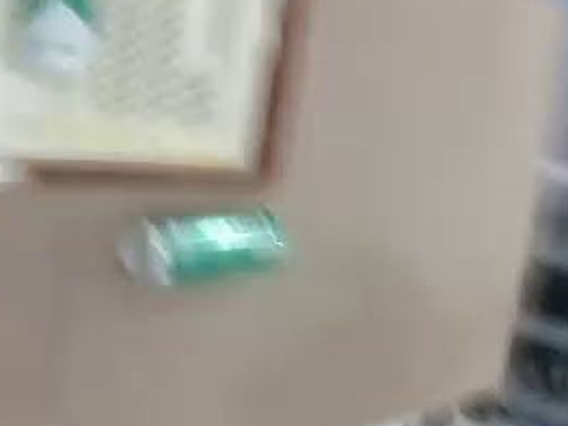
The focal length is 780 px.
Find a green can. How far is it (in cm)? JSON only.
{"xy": [171, 249], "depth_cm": 58.0}
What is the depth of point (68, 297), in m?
0.59
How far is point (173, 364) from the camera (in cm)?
68.0
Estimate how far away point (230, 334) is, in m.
0.71
